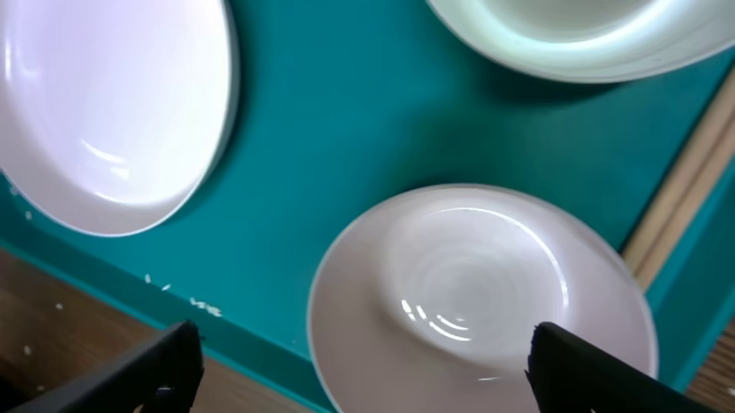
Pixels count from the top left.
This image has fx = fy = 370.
[request] What is the forward (approach-axis) distance from the jaw tips to the small plate @ 482,288?
A. 0.069 metres B. 0.036 metres
[reply] A.
[request] need to line the fingers up with the small plate @ 482,288, which way, left or right?
A. right B. left
[reply] A.
[request] does the teal tray @ 346,138 fall within 0.06 metres of gripper tips
A. Yes B. No
[reply] B.
